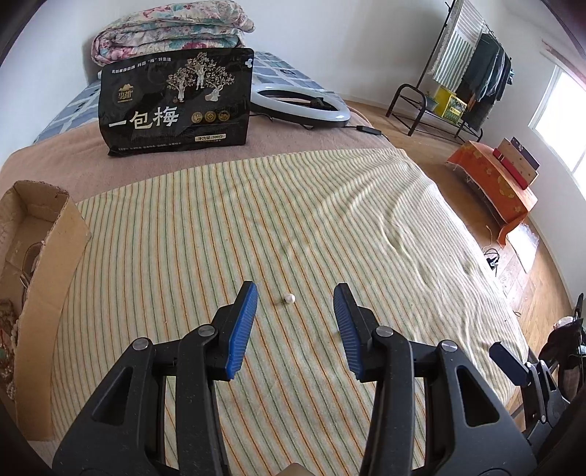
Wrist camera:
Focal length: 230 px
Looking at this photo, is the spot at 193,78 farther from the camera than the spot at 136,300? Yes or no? Yes
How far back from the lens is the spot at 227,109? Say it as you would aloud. Twenty-eight centimetres
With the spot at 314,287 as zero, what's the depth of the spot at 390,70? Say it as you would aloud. One hundred thirty-two centimetres
